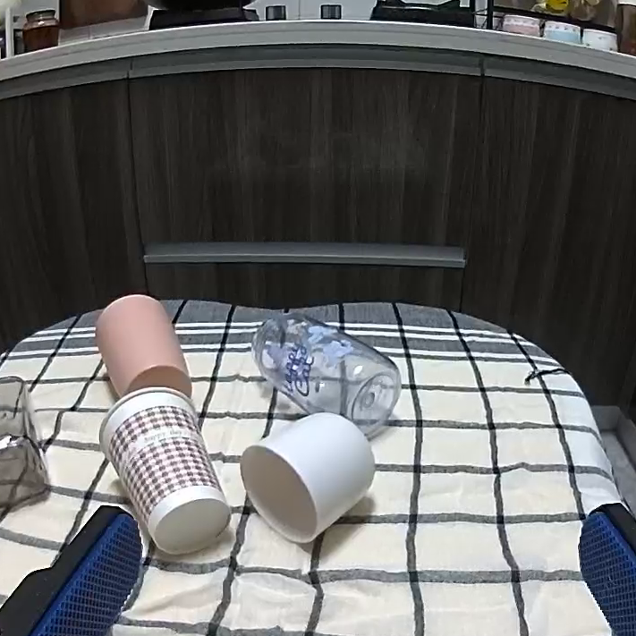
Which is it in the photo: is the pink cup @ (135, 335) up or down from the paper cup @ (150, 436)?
up
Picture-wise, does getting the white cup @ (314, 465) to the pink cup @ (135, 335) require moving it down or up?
up
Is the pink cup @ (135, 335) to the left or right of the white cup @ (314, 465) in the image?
left
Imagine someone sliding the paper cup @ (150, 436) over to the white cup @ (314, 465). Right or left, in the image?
right
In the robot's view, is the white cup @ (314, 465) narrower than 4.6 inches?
yes
